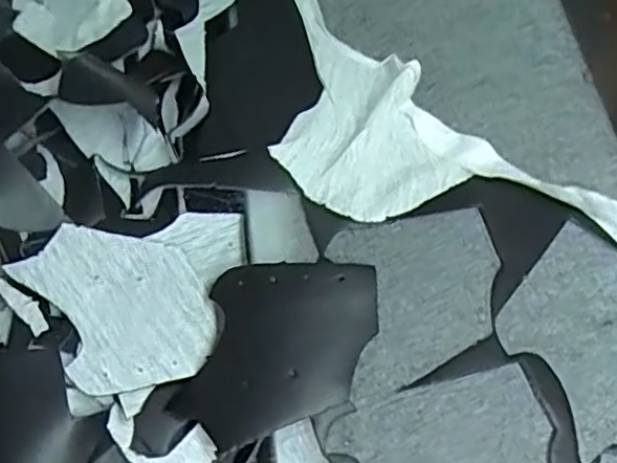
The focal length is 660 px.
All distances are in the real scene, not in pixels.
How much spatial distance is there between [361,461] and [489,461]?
0.071m

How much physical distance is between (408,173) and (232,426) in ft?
0.639

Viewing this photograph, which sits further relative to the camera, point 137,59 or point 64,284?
point 137,59

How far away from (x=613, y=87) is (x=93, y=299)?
380 mm

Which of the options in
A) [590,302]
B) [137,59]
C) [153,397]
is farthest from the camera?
[137,59]

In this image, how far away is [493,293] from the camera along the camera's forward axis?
41.2cm

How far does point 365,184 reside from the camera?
0.427 metres

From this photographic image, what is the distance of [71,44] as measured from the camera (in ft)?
1.456

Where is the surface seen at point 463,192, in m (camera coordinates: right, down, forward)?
(0.101, -0.026, 0.439)

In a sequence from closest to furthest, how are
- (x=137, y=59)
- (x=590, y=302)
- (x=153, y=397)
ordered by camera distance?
(x=153, y=397) → (x=590, y=302) → (x=137, y=59)

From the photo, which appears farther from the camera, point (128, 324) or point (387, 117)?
point (387, 117)

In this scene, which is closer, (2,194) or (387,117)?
(2,194)

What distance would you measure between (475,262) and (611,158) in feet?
0.427

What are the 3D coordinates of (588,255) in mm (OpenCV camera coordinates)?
(177, 15, 432)

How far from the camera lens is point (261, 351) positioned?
0.374m

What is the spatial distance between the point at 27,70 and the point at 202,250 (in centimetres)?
16.7

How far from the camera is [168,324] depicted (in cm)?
39.5

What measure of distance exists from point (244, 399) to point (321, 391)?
43 mm

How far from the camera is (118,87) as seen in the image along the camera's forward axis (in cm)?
40.7

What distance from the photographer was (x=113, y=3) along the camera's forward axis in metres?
0.456

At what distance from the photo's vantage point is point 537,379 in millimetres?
393

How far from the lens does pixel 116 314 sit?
1.266 feet

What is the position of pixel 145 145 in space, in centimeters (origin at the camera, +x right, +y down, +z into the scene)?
(-11.2, -5.9, 44.6)
